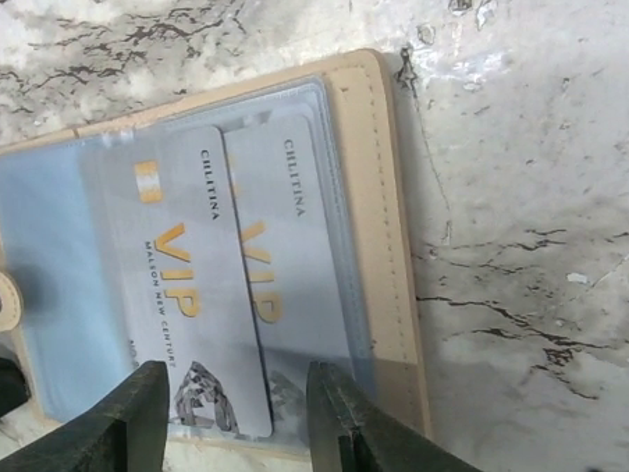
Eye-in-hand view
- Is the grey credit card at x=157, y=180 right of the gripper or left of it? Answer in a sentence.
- The grey credit card at x=157, y=180 lies to the gripper's left.
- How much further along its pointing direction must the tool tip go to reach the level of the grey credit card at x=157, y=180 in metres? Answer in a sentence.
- Only counting the approach direction, the grey credit card at x=157, y=180 is forward of the fingertip plane by 0.055 m.
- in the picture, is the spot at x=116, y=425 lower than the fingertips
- Yes.
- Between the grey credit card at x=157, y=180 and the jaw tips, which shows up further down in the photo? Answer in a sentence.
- The jaw tips are further down in the photo.
